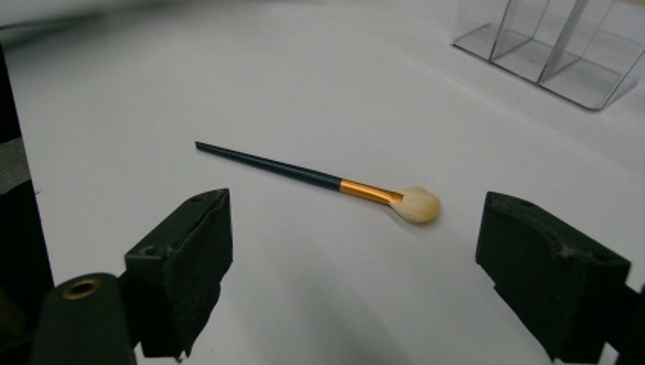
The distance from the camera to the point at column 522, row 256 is 7.9 centimetres.
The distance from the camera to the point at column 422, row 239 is 17.1 centimetres.
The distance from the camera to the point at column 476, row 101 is 23.7 centimetres.
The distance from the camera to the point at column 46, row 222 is 20.0 centimetres.
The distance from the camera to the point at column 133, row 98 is 27.7 centimetres.
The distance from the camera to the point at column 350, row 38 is 30.8 centimetres.
